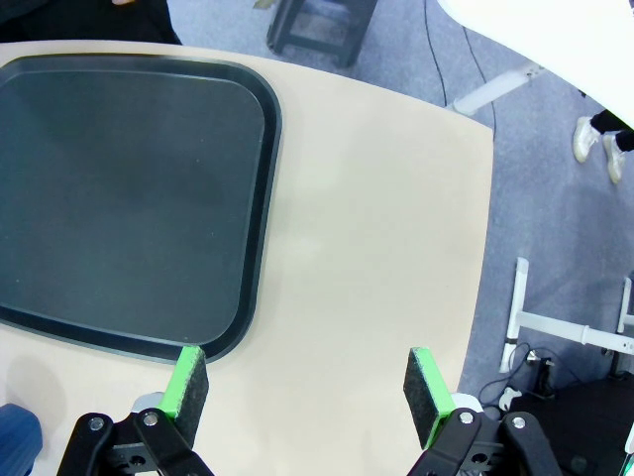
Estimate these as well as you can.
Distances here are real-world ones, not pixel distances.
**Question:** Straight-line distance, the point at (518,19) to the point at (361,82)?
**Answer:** They're about 29.9 centimetres apart.

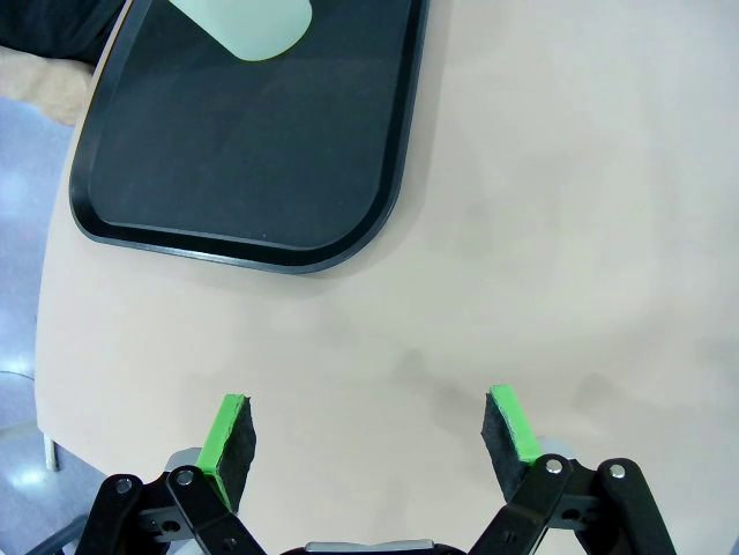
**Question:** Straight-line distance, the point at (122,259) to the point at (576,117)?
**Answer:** They're about 31.6 centimetres apart.

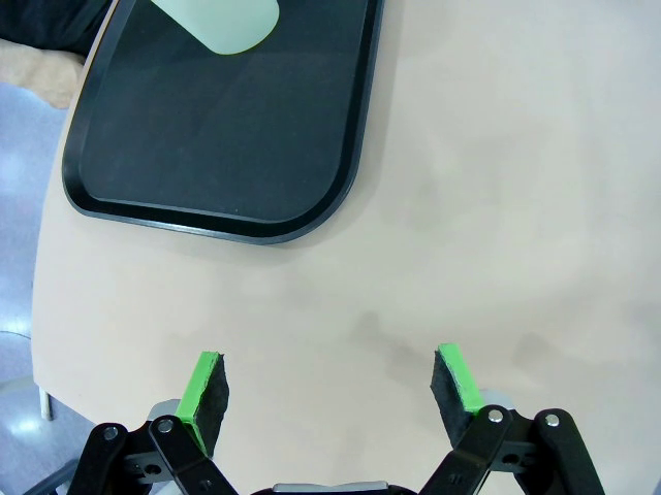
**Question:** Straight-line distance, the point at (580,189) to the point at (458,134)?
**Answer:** They're about 8.9 centimetres apart.

